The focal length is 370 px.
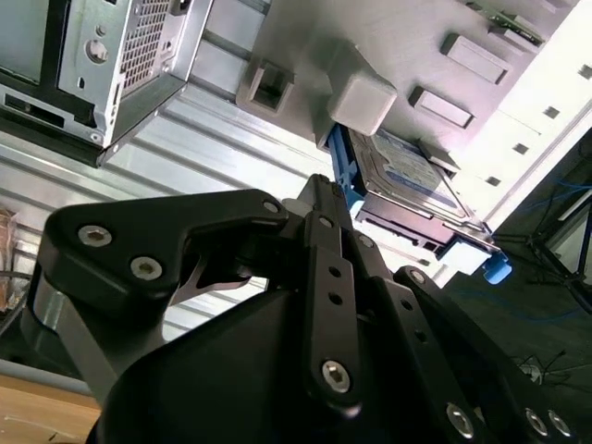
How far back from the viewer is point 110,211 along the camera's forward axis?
8.2 cm

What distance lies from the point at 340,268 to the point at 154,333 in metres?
0.048

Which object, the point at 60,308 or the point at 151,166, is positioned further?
the point at 151,166

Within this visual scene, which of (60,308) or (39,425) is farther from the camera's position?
(39,425)

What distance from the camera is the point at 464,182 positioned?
37.8 cm

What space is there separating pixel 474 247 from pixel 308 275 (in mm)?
172

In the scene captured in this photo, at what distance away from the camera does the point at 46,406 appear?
2.610ft

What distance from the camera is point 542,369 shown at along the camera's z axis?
1.802 metres

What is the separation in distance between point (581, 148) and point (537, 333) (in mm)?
894

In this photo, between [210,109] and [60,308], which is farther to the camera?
[210,109]

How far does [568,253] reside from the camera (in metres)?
1.248

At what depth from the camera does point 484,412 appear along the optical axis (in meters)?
0.086

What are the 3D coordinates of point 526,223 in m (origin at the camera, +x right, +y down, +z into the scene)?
(0.850, 0.012, 1.332)

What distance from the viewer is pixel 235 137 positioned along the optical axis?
355 millimetres

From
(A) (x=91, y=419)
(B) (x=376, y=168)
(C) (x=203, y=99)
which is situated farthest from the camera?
(A) (x=91, y=419)

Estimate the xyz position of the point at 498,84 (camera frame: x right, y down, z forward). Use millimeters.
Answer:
(172, -115, 308)

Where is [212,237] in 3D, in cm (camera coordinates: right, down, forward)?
(-2.2, 0.5, 9.8)

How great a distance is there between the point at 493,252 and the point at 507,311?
1.586m

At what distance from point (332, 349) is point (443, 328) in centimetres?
5.0

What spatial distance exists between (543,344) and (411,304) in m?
2.029

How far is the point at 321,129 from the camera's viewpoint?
1.045 feet

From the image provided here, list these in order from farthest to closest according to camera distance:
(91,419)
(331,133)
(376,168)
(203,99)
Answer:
(91,419) → (203,99) → (331,133) → (376,168)

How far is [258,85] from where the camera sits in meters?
0.302
